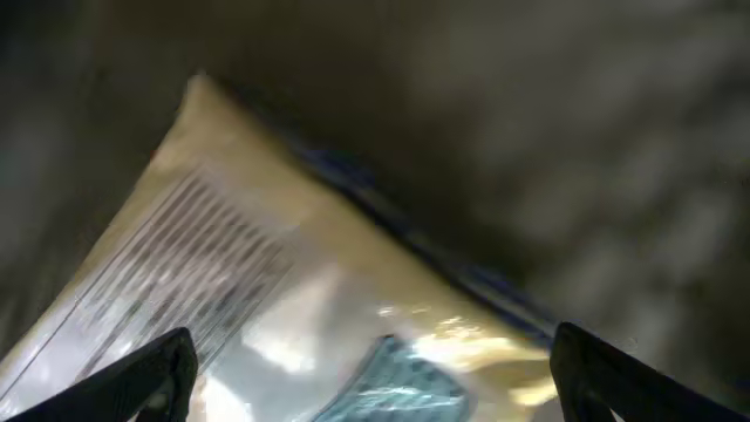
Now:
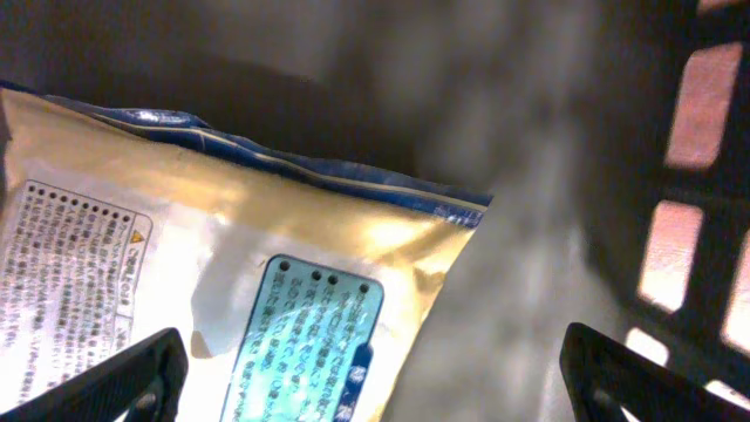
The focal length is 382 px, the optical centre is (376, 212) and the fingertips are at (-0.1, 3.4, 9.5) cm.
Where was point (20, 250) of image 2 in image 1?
[153, 238]
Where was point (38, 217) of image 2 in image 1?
[185, 212]
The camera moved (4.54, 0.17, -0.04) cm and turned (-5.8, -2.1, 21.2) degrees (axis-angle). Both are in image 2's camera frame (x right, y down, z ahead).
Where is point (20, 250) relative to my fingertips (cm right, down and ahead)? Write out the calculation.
Match in image 1: (153, 238)
Lens distortion: small
With the camera's turn undone = (153, 238) rotated by (5.8, 2.1, -21.2) degrees = (190, 274)
Parallax in x = 190 − 20 = 170 px
Pixels from centre = 190 − 376 = -186 px
Depth = (focal length × move right − pixels from centre × move ahead) / parallax = (382 × 4.54 − (-186) × (-0.04)) / 170 = (1734.28 − 7.44) / 170 = 1726.84 / 170 = 10.2 cm
Right of the camera = (x − centre x) × depth / focal length = (20 − 376) × 10.2 / 382 = -9.5 cm
Down from the camera = (y − centre y) × depth / focal length = (250 − 212) × 10.2 / 382 = 1.0 cm
From the fingertips = (right, down, depth) − fingertips = (-9.5, 1.0, 10.2) − (-0.1, 3.4, 9.5) = (-9.4, -2.4, 0.7) cm
Would the fingertips close on that exact spot? no
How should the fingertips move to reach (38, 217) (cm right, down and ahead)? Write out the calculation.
Match in image 1: (185, 212)
Lens distortion: small
With the camera's turn undone = (185, 212) rotated by (5.8, 2.1, -21.2) degrees = (208, 240)
Parallax in x = 208 − 38 = 170 px
Pixels from centre = 208 − 376 = -168 px
Depth = (focal length × move right − pixels from centre × move ahead) / parallax = (382 × 4.54 − (-168) × (-0.04)) / 170 = (1734.28 − 6.72) / 170 = 1727.56 / 170 = 10.2 cm
Right of the camera ≈ -9.2 cm
Down from the camera ≈ 0.1 cm
From the fingertips = (right, down, depth) − fingertips = (-9.2, 0.1, 10.2) − (-0.1, 3.4, 9.5) = (-9.1, -3.3, 0.7) cm
Would the fingertips close on that exact spot? no
